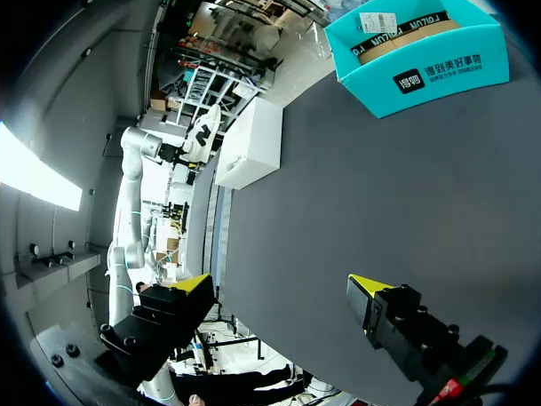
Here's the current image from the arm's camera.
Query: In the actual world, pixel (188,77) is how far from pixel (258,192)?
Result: approx 3.34 m
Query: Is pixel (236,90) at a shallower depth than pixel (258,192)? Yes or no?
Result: no
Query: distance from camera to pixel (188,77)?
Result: Maybe 2.68 m.
